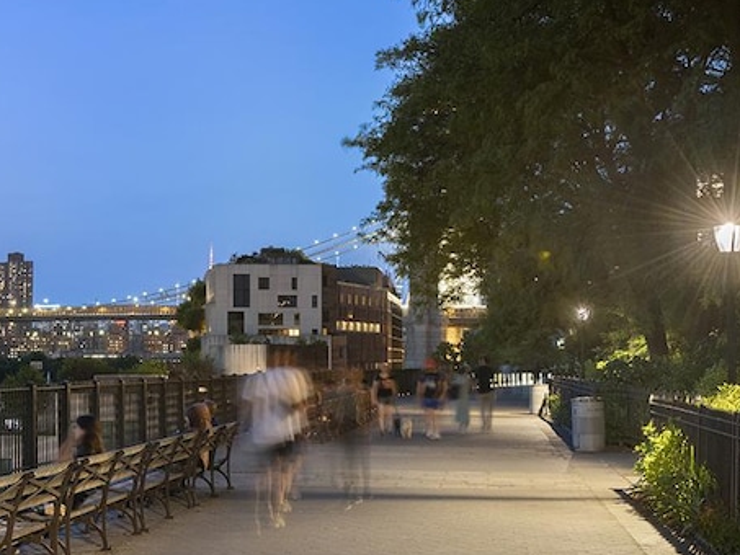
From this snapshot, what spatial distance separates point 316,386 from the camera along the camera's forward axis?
32.8 meters

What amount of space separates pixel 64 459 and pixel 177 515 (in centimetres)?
158

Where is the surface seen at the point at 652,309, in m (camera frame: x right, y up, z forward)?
(7.73, -0.87, 34.04)

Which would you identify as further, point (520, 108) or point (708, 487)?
point (520, 108)

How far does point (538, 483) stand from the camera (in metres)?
17.5

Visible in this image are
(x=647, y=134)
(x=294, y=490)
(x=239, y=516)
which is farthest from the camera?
(x=647, y=134)

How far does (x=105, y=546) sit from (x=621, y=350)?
149 ft

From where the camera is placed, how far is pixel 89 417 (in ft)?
42.2

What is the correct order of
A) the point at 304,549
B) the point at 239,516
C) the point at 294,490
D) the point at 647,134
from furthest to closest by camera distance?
the point at 647,134 → the point at 294,490 → the point at 239,516 → the point at 304,549

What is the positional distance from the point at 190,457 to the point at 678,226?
14.0 meters

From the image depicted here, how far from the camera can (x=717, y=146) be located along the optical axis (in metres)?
21.2

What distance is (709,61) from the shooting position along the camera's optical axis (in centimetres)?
2723

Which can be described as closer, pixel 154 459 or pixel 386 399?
pixel 154 459

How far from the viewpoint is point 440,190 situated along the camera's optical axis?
3272 cm

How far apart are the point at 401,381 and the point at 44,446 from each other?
49.3m

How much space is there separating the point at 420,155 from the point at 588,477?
1608cm

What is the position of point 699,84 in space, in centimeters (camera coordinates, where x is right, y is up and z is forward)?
(604, 354, 2283)

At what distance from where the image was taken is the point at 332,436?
90.1 ft

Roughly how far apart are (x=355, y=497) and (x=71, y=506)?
5.50m

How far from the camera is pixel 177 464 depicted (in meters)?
15.2

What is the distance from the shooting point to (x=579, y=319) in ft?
153

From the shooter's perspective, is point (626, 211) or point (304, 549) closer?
point (304, 549)

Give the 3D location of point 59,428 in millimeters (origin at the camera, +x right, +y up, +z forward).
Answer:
(-3746, -1825, 14703)
